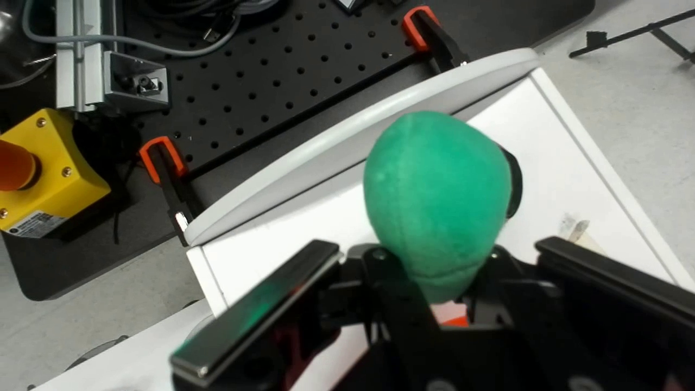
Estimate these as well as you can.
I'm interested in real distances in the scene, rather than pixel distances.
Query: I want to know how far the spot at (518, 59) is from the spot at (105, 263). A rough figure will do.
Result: 14 in.
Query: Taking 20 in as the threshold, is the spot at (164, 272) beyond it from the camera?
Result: Yes.
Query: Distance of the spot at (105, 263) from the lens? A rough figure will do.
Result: 14 in.
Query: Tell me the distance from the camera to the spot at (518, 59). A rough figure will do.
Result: 9 in.
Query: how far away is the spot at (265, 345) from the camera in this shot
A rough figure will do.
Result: 4 in.
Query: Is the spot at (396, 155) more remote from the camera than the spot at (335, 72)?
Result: No.
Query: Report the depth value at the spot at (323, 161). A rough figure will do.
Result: 9 in.
